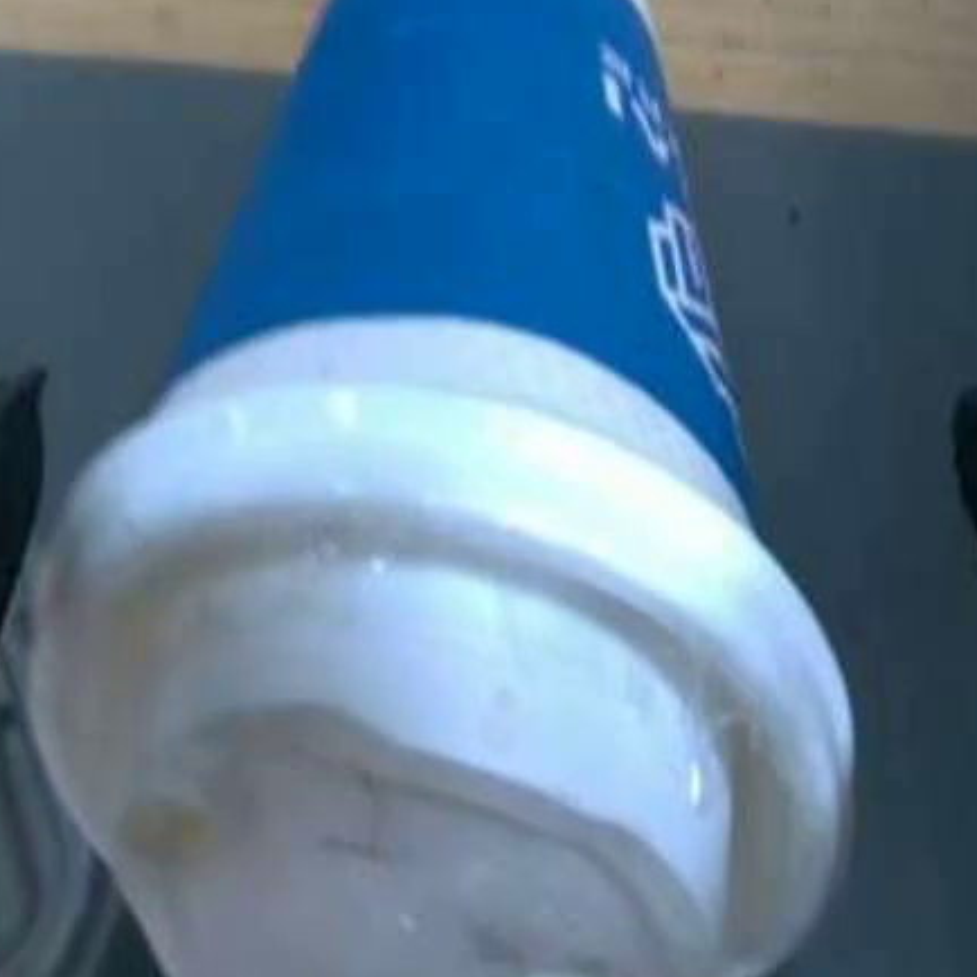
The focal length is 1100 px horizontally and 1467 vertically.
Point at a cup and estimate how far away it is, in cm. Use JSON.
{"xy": [467, 491], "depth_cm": 9.8}
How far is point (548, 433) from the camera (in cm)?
10.1
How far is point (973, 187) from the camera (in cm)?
23.1
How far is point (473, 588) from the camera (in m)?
0.099
